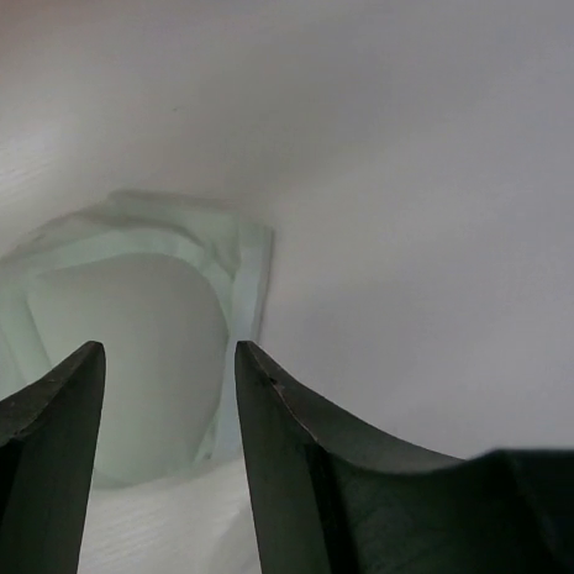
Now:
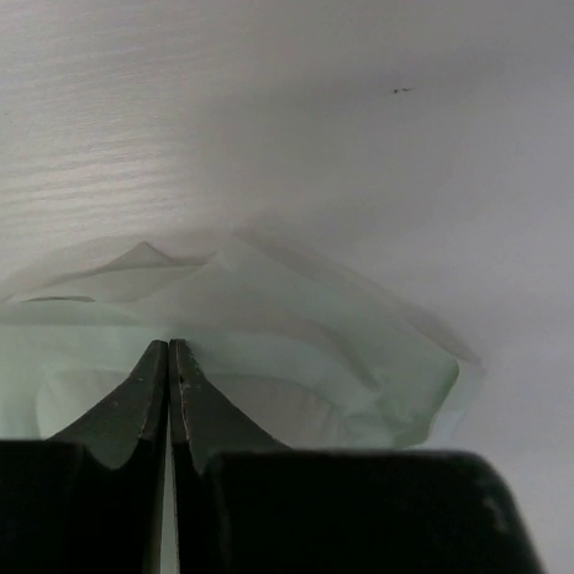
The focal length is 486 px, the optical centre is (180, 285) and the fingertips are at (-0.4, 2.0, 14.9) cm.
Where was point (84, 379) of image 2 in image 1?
[49, 275]
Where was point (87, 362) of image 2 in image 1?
[49, 267]
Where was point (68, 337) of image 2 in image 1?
[39, 260]
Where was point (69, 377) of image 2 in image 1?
[42, 276]
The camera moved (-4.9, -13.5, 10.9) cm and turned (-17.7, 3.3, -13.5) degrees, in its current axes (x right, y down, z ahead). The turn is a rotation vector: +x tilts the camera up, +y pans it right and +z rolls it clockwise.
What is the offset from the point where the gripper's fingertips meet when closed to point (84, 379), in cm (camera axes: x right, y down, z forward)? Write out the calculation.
Same point in image 1: (49, 275)
Lens distortion: small
Without the rotation = (49, 275) rotated by (17.7, -3.3, 13.5) degrees = (34, 81)
Shift in y = 81 - 379 = -298 px
Pixels from centre = 81 - 285 = -204 px
Depth = (focal length * move down - pixels from centre * move ahead) / shift = (486 * (-13.5) - (-204) * 10.9) / (-298) = (-6561 - (-2223.6)) / (-298) = -4337.4 / (-298) = 14.6 cm
Right of the camera = (x - centre x) * depth / focal length = (84 - 180) * 14.6 / 486 = -2.9 cm
Down from the camera = (y - centre y) * depth / focal length = (379 - 285) * 14.6 / 486 = 2.8 cm
Offset = (right, down, depth) - fingertips = (-2.9, 2.8, 14.6) - (-0.4, 2.0, 14.9) = (-2.5, 0.8, -0.3) cm
Between the fingers? maybe
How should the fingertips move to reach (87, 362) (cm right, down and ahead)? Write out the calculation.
Same point in image 1: (49, 267)
Lens distortion: small
Without the rotation = (49, 267) rotated by (17.7, -3.3, 13.5) degrees = (35, 72)
Shift in y = 72 - 362 = -290 px
Pixels from centre = 72 - 285 = -213 px
Depth = (focal length * move down - pixels from centre * move ahead) / shift = (486 * (-13.5) - (-213) * 10.9) / (-290) = (-6561 - (-2321.7)) / (-290) = -4239.3 / (-290) = 14.6 cm
Right of the camera = (x - centre x) * depth / focal length = (87 - 180) * 14.6 / 486 = -2.8 cm
Down from the camera = (y - centre y) * depth / focal length = (362 - 285) * 14.6 / 486 = 2.3 cm
Offset = (right, down, depth) - fingertips = (-2.8, 2.3, 14.6) - (-0.4, 2.0, 14.9) = (-2.4, 0.3, -0.3) cm
Between the fingers? maybe
